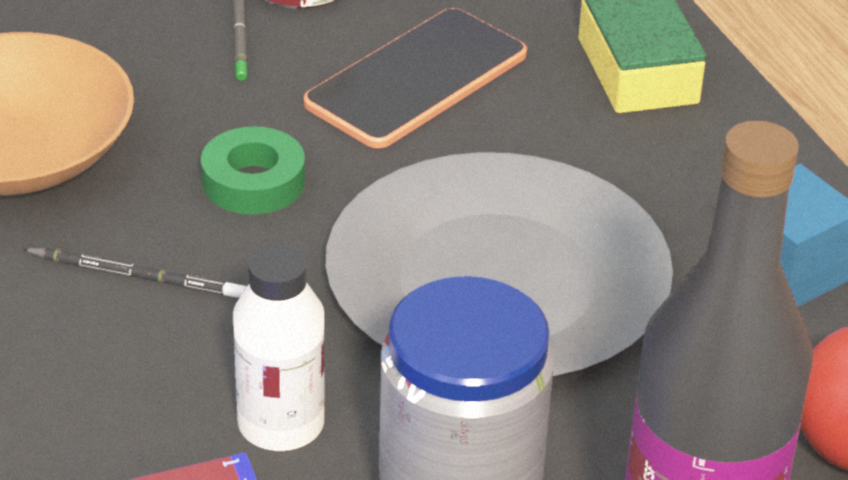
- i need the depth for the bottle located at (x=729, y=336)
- 90.8 centimetres
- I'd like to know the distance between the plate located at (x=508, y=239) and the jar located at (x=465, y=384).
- 29.3 centimetres
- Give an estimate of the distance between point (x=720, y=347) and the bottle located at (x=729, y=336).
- 0.6 centimetres
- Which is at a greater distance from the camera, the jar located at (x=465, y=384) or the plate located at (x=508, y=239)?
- the plate
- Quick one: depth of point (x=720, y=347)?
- 91.0 centimetres
